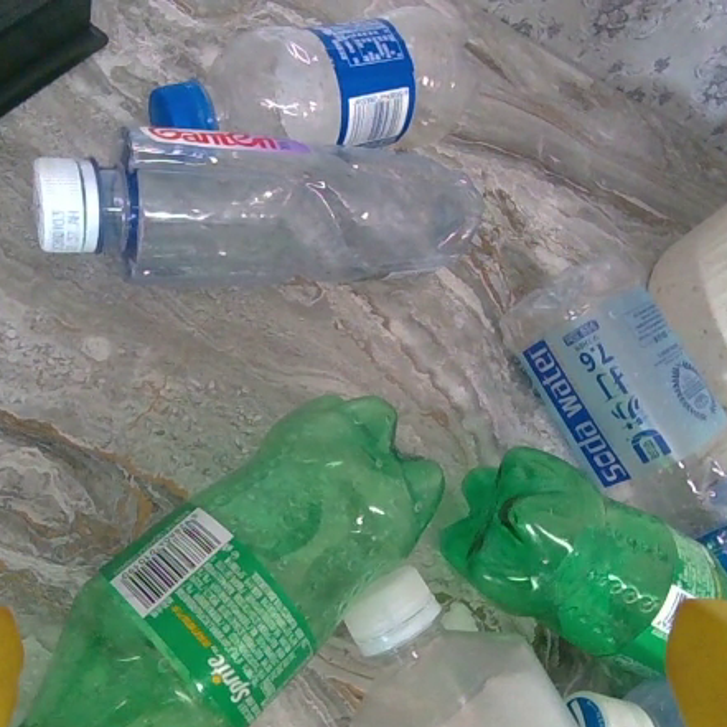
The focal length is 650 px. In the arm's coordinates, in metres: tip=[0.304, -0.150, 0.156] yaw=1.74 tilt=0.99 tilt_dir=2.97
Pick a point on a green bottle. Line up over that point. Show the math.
Green bottle: pixel (193, 627)
Spot straight below the gripper: (190, 670)
Offset right in the picture: about 0.000 m
Offset up in the picture: about 0.010 m
Picture right, in the arm's axes = (cos(yaw), sin(yaw)) = (cos(1.74), sin(1.74)) = (-0.168, 0.986)
Picture up, in the arm's axes = (-sin(yaw), cos(yaw)) = (-0.986, -0.168)
Move = offset right * picture right + offset up * picture up = 0.000 * (-0.168, 0.986) + 0.010 * (-0.986, -0.168) = (-0.010, -0.002) m
Target = tip + move = (0.304, -0.150) + (-0.010, -0.002) = (0.294, -0.152) m
Length of the move = sqrt((-0.010)^2 + (-0.002)^2) = 0.010 m
Already lined up (within 0.02 m)? 0.010 < 0.02, so yes
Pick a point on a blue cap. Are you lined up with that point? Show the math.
Blue cap: pixel (178, 106)
Spot straight below the gripper: (190, 670)
Offset right in the picture: about -0.021 m
Offset up in the picture: about 0.205 m
Picture right, in the arm's axes = (cos(yaw), sin(yaw)) = (cos(1.74), sin(1.74)) = (-0.168, 0.986)
Picture up, in the arm's axes = (-sin(yaw), cos(yaw)) = (-0.986, -0.168)
Move = offset right * picture right + offset up * picture up = -0.021 * (-0.168, 0.986) + 0.205 * (-0.986, -0.168) = (-0.199, -0.055) m
Target = tip + move = (0.304, -0.150) + (-0.199, -0.055) = (0.105, -0.205) m
Length of the move = sqrt((-0.199)^2 + (-0.055)^2) = 0.206 m
Lined up (within 0.02 m)? 0.206 >= 0.02, so no
